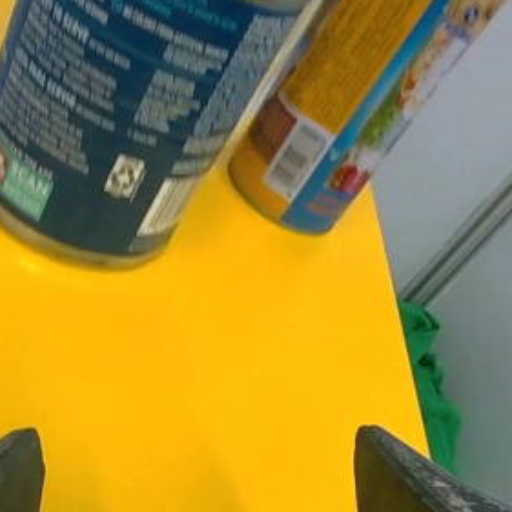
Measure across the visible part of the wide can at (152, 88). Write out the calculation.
Actual size ≈ 7.7 cm
Edge pixels: (15, 9), (229, 133)
Size in pixels = sqrt((229 - 15)^2 + (133 - 9)^2) = 247 px
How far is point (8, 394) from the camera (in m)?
0.207
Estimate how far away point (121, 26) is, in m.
0.199
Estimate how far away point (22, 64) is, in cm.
21.9
